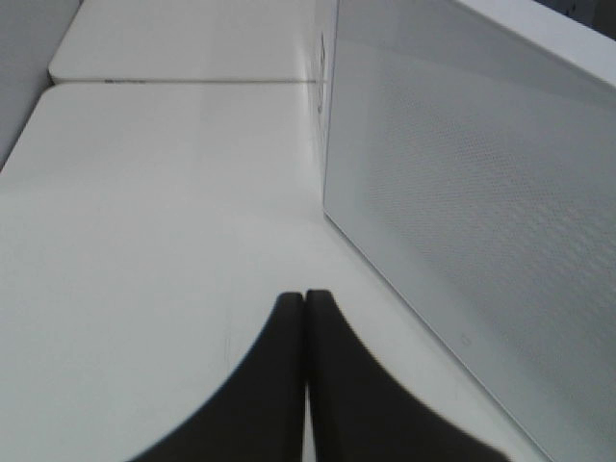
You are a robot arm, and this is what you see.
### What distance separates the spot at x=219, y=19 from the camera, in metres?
~0.729 metres

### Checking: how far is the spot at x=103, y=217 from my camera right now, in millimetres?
~468 millimetres

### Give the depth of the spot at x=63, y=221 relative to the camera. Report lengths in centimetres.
~46.4 centimetres

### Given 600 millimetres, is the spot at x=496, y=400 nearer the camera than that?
Yes

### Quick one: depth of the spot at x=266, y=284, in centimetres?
~41.8 centimetres

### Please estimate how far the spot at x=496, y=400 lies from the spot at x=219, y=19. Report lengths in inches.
~24.9 inches

